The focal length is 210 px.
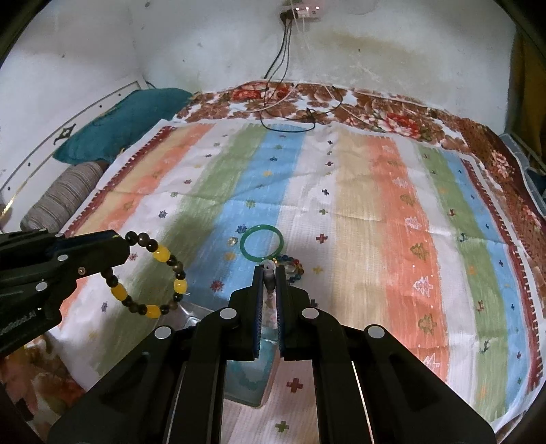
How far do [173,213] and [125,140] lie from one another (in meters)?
0.52

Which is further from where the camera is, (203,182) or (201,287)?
(203,182)

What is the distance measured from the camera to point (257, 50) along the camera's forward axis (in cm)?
71.9

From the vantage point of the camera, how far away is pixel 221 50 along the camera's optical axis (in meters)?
0.74

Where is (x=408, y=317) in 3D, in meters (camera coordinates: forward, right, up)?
(0.239, 0.201, -0.138)

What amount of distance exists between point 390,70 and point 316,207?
31.50 inches

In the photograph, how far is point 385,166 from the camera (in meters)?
0.48

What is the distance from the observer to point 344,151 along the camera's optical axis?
0.53m

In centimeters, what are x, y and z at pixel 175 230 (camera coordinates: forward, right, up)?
(37.9, -18.8, -1.3)

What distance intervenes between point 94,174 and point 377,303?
2.785 feet

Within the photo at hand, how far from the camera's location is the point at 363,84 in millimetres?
719

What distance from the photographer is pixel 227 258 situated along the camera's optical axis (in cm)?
33.5

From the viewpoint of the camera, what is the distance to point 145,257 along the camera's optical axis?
1.100ft

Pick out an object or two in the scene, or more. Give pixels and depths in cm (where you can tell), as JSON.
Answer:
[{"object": "multicoloured bead bracelet", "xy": [292, 265]}, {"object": "small clear stone", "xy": [233, 241]}, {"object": "green bangle", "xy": [262, 243]}, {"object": "striped cushion", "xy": [65, 198]}, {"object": "teal cushion", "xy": [119, 126], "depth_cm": 61.4}]

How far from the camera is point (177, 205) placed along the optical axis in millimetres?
424

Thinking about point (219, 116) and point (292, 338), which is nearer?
point (292, 338)

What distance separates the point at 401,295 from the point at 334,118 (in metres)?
0.64

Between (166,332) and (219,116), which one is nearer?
(166,332)
